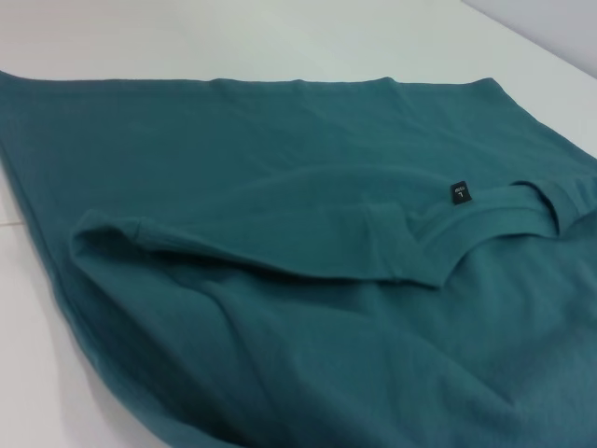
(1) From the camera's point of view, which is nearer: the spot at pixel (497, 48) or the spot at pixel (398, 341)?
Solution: spot at pixel (398, 341)
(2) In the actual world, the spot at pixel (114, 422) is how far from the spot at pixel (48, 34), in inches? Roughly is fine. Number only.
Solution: 15
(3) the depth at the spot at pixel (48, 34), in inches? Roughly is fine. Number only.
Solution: 19
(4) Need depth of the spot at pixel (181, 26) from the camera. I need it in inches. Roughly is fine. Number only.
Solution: 23
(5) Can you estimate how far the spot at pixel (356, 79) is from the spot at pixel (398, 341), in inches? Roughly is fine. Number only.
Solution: 14
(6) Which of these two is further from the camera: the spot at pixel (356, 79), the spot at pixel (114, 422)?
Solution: spot at pixel (356, 79)
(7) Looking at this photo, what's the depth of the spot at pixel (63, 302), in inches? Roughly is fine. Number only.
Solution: 10
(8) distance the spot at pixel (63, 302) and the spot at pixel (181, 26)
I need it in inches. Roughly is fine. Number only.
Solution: 16
